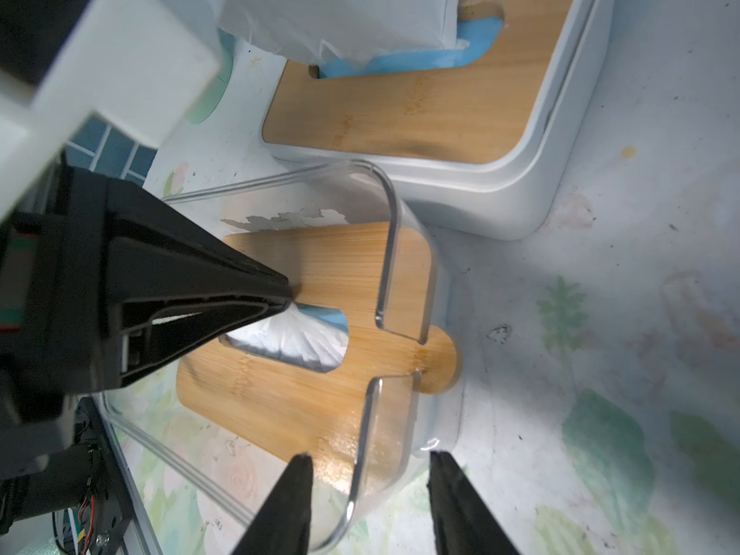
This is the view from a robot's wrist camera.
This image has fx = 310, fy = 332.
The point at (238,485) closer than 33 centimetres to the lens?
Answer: yes
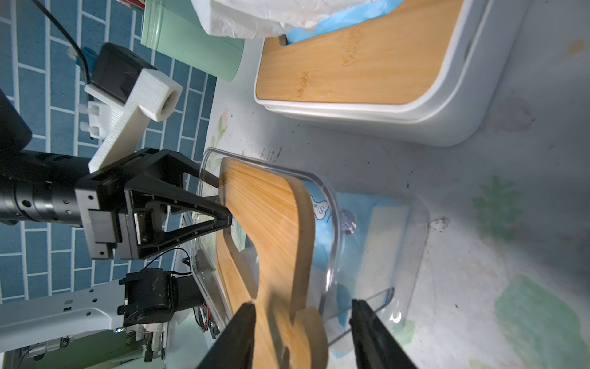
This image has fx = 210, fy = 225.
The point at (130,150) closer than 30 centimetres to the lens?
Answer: yes
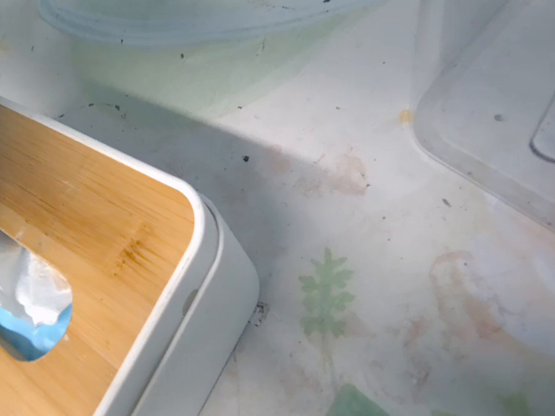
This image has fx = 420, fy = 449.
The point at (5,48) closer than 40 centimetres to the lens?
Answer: yes
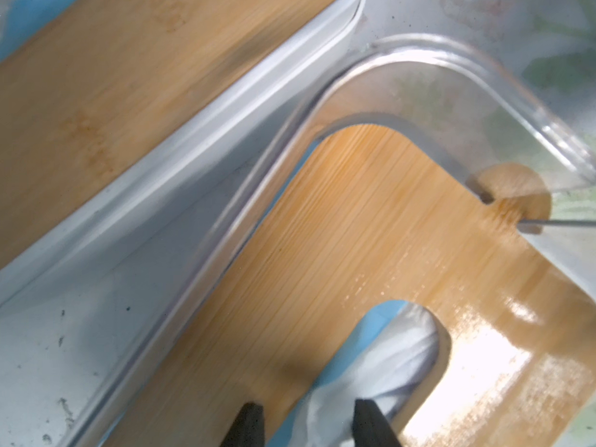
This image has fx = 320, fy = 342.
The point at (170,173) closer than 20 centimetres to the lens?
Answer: yes
